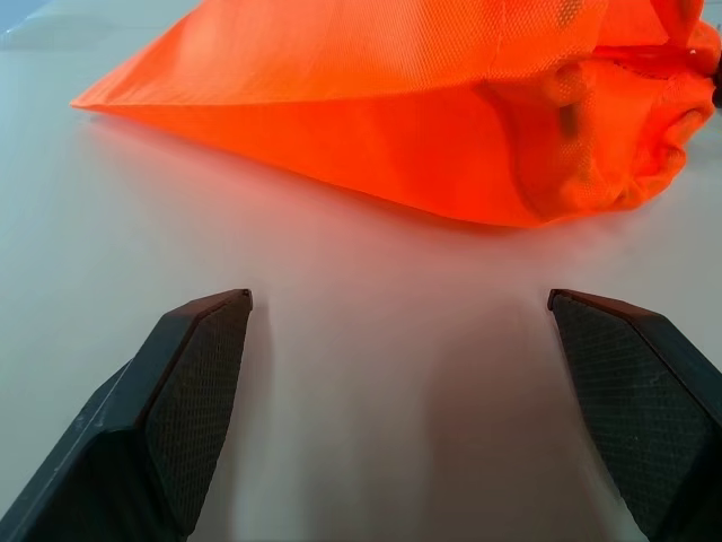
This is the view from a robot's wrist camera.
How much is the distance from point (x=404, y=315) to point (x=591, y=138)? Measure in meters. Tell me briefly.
About 0.055 m apart.

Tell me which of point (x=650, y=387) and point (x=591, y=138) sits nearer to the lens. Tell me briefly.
Point (x=650, y=387).

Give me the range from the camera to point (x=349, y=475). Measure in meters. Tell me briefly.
0.085 m from the camera.

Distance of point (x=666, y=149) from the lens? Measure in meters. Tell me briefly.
The camera is 0.120 m from point (x=666, y=149).

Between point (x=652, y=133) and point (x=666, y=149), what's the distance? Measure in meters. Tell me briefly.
roughly 0.006 m

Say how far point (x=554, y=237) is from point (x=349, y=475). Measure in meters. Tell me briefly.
Roughly 0.078 m in a straight line.

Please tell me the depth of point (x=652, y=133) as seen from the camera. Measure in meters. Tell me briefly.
Roughly 0.120 m from the viewpoint.

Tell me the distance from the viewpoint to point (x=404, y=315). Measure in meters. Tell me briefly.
I'd say 0.107 m.

